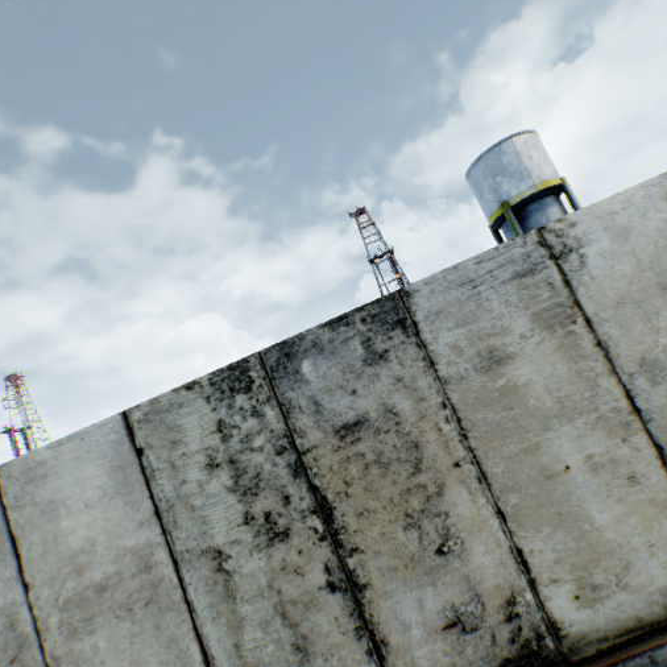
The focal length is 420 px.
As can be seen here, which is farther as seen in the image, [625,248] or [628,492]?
[625,248]

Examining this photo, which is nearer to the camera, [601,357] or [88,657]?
[601,357]

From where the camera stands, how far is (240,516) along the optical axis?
3299 mm

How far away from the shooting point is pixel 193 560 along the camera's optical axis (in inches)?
130

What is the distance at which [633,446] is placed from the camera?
2.95 meters

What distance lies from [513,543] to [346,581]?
127cm

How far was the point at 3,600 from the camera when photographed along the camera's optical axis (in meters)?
3.48

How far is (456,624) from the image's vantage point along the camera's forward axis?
2.96m

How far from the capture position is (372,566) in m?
3.10

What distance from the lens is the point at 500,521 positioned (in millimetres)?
3013

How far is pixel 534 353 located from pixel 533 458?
78 cm

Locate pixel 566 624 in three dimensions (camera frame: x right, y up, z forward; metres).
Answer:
(1.64, -2.06, 2.85)

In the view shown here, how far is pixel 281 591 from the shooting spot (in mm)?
3172

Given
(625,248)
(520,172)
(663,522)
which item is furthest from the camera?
(520,172)

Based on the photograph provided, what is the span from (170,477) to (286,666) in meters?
1.65

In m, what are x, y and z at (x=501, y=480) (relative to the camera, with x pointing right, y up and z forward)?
(1.25, -1.10, 3.05)

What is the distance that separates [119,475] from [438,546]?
259 cm

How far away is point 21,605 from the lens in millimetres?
3455

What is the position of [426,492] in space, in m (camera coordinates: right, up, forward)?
(0.70, -1.20, 3.12)

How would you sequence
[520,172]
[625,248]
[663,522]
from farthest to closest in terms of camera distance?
[520,172] > [625,248] > [663,522]

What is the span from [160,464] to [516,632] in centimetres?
295

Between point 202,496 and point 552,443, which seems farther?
point 202,496

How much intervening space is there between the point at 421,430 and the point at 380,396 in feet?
1.33
